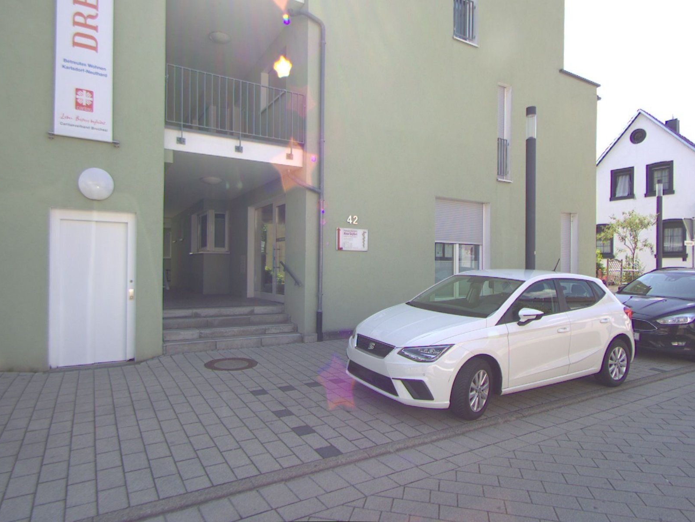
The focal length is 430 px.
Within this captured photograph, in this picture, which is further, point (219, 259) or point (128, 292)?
point (219, 259)

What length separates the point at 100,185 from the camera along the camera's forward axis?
20.4 ft

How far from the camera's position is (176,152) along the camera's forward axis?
23.4 feet

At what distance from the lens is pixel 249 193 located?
10.5 metres

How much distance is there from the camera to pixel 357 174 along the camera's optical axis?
862 cm

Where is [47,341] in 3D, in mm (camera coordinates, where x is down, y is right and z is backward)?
(1118, -4361, -6043)

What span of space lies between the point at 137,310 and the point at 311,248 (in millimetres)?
3177

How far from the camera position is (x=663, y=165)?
2233 cm

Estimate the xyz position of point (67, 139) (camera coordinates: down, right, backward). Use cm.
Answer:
(-168, -404, -604)

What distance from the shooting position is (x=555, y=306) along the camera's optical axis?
17.0 feet

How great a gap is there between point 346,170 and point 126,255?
4.30m

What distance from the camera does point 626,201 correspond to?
2341 cm

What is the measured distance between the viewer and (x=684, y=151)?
21378 mm

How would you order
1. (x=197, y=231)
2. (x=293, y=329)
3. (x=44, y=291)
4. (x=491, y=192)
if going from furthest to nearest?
(x=197, y=231) > (x=491, y=192) > (x=293, y=329) > (x=44, y=291)

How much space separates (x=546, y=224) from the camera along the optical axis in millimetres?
11907

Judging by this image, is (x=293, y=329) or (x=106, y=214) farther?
(x=293, y=329)

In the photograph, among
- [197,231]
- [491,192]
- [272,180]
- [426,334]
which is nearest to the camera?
[426,334]

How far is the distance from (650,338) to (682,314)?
0.56 meters

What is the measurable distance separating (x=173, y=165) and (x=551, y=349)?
6968 millimetres

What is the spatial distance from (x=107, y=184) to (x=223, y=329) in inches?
116

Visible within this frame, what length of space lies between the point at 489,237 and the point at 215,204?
7.54 meters

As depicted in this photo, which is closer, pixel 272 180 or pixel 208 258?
pixel 272 180

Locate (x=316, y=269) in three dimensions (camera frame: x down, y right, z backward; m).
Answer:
(0.16, -0.60, -8.08)
